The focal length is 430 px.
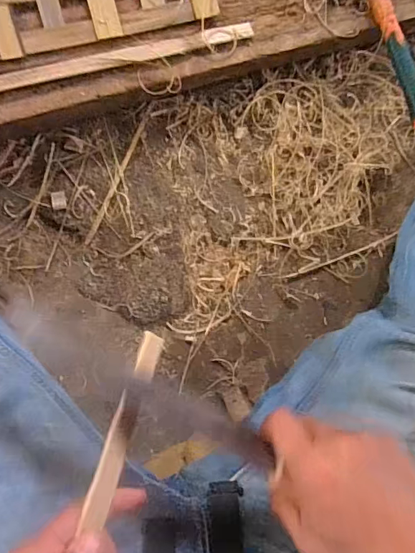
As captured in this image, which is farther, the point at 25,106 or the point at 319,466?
the point at 25,106

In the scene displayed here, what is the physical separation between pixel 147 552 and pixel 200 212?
36.1 centimetres

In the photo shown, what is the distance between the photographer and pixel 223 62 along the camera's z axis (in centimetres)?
48.8

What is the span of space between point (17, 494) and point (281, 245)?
1.273ft

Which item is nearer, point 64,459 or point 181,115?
point 64,459

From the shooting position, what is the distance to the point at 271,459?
11.08 inches

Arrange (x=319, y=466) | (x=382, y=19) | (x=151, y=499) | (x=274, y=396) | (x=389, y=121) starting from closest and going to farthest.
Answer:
(x=319, y=466)
(x=151, y=499)
(x=274, y=396)
(x=382, y=19)
(x=389, y=121)

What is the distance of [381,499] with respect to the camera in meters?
0.246

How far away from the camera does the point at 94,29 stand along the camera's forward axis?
0.467m

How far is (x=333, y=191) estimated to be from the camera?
558mm

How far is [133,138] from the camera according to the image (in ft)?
1.714

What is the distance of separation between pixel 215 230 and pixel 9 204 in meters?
0.249

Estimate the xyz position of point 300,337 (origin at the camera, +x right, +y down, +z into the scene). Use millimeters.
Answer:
(121, 79, 561)

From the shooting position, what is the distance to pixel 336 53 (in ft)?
1.766

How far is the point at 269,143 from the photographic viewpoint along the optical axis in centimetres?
54.0

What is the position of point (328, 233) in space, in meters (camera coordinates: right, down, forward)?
(0.158, -0.057, 0.560)

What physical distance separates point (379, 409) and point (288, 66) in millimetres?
420

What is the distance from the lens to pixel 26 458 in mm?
323

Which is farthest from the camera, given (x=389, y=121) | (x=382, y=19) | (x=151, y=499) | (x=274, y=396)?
(x=389, y=121)

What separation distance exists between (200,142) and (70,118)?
0.159 meters

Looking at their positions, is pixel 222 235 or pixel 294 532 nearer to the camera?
pixel 294 532

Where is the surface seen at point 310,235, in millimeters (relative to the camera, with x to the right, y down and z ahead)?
(134, -53, 556)

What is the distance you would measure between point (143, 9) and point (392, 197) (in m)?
0.395
